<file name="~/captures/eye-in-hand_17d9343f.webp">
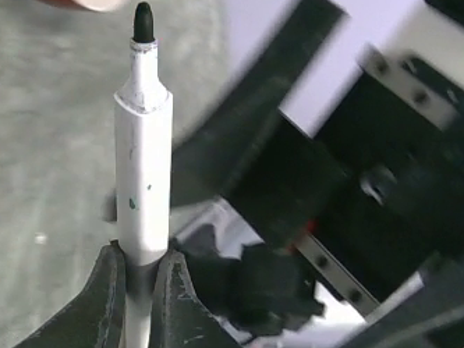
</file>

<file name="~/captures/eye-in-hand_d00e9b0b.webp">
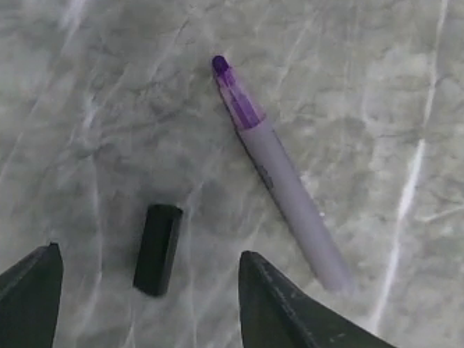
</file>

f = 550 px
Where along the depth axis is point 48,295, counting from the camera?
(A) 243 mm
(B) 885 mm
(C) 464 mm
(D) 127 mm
(D) 127 mm
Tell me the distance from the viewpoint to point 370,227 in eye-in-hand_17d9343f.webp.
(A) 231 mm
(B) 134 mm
(A) 231 mm
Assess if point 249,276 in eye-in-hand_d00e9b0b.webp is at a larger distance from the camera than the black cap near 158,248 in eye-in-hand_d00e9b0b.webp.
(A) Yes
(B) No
(B) No
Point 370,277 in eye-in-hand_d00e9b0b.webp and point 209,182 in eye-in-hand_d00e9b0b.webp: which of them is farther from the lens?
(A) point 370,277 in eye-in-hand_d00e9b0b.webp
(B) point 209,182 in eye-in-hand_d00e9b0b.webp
(A) point 370,277 in eye-in-hand_d00e9b0b.webp
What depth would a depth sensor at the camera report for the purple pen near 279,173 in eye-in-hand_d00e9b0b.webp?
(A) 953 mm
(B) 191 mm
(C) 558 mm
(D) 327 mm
(B) 191 mm
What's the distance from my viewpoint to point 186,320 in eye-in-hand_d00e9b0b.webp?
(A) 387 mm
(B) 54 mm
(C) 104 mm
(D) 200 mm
(D) 200 mm
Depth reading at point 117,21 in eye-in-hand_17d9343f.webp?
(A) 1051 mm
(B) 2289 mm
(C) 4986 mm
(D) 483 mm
(D) 483 mm
